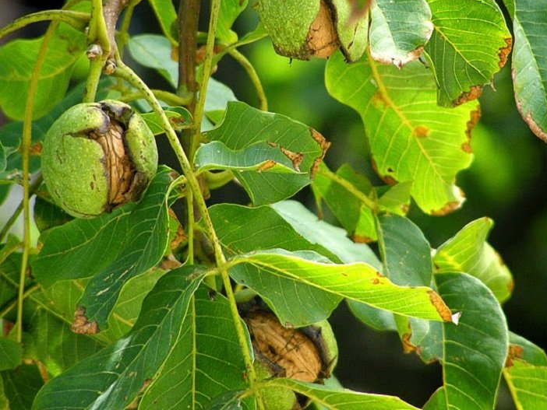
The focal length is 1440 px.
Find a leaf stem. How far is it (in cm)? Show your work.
Location: (252, 77)
Opposite edges: (235, 48), (267, 110)
Size in the image = sqrt((267 - 235)^2 + (110 - 48)^2) = 70 px
Physical size: about 3.4 cm
Distance from the camera = focal length * physical size / size in the image = 1440 * 3.4 / 70 = 69.9 cm
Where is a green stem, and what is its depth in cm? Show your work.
Location: (199, 203)
Opposite edges: (120, 61), (253, 383)
Size in the image = sqrt((253 - 120)^2 + (383 - 61)^2) = 348 px
Physical size: about 13.9 cm
Distance from the camera = focal length * physical size / size in the image = 1440 * 13.9 / 348 = 57.5 cm
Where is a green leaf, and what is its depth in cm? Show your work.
Location: (328, 287)
Opposite edges: (230, 271), (445, 306)
Size in the image = sqrt((445 - 230)^2 + (306 - 271)^2) = 218 px
Physical size: about 8.4 cm
Distance from the camera = focal length * physical size / size in the image = 1440 * 8.4 / 218 = 55.5 cm
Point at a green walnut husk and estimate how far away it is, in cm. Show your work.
Location: (97, 158)
Opposite edges: (52, 198), (141, 117)
Size in the image = sqrt((141 - 52)^2 + (198 - 117)^2) = 120 px
Physical size: about 4.6 cm
Distance from the camera = focal length * physical size / size in the image = 1440 * 4.6 / 120 = 55.2 cm
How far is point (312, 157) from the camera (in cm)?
60.3
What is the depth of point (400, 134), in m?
0.738
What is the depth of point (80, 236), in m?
0.609
